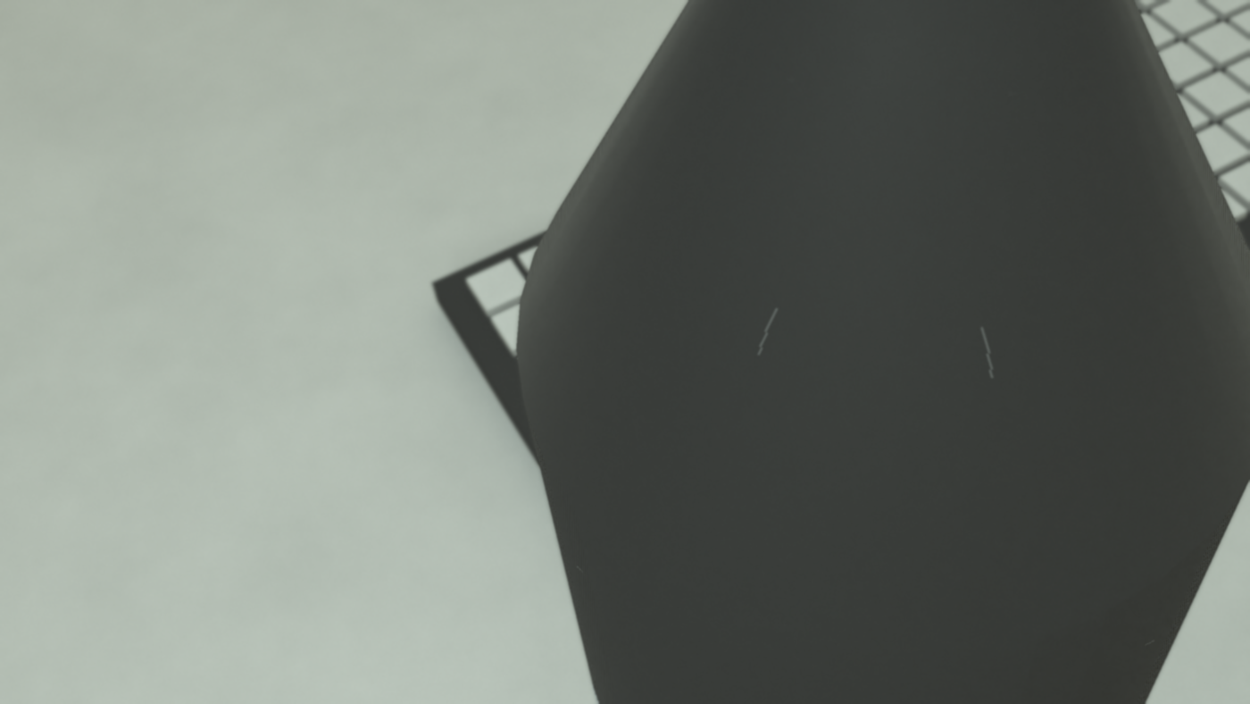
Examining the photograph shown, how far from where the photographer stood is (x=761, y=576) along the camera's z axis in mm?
145

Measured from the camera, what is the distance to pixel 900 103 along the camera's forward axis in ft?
0.399

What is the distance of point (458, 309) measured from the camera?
1.526 feet

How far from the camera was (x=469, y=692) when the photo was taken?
15.64 inches

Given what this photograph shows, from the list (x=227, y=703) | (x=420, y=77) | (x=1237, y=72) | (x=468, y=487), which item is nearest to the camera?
(x=227, y=703)

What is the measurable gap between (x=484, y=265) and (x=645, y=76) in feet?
1.078

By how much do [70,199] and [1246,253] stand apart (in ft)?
1.528

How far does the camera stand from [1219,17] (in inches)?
20.40

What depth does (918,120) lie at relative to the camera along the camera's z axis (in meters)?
0.122

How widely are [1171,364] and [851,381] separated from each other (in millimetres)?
33

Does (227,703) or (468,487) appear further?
(468,487)

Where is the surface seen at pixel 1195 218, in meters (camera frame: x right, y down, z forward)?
(0.056, -0.013, 0.140)

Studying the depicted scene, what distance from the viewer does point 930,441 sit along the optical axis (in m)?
0.134

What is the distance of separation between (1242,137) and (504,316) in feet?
0.825

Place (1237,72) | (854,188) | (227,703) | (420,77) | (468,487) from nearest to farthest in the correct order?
(854,188) → (227,703) → (468,487) → (1237,72) → (420,77)

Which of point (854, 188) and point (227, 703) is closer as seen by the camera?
point (854, 188)

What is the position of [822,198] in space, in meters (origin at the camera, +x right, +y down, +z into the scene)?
(0.017, -0.014, 0.127)

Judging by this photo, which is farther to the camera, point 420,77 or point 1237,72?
point 420,77

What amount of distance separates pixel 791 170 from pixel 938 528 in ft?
0.124

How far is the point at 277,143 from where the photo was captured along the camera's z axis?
0.542 metres

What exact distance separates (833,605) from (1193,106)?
400 millimetres

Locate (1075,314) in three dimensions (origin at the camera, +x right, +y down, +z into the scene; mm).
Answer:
(41, -3, 131)

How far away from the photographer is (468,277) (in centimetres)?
47.3
